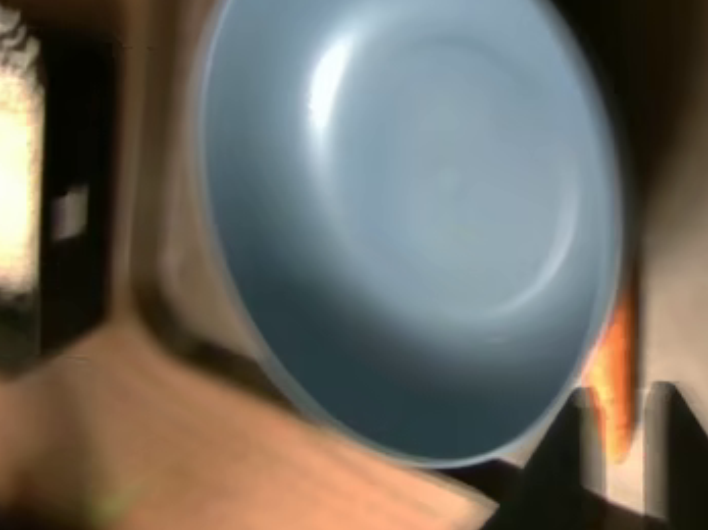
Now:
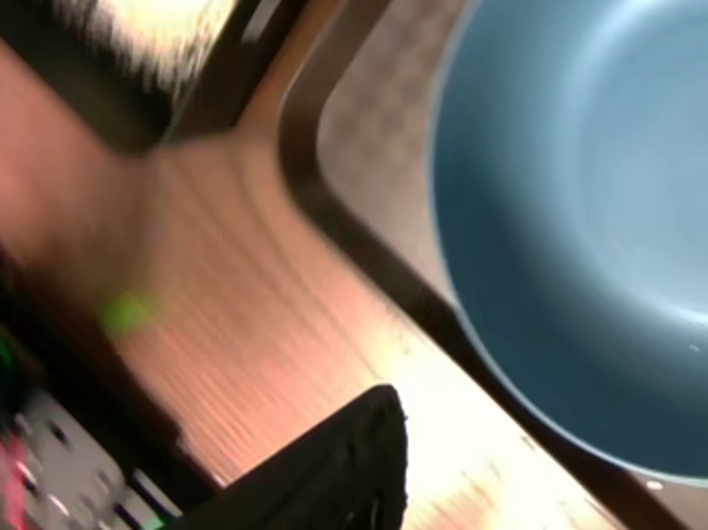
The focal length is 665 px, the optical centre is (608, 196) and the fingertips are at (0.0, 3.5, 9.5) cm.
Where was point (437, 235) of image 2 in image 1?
[267, 344]
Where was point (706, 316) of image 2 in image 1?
[502, 306]
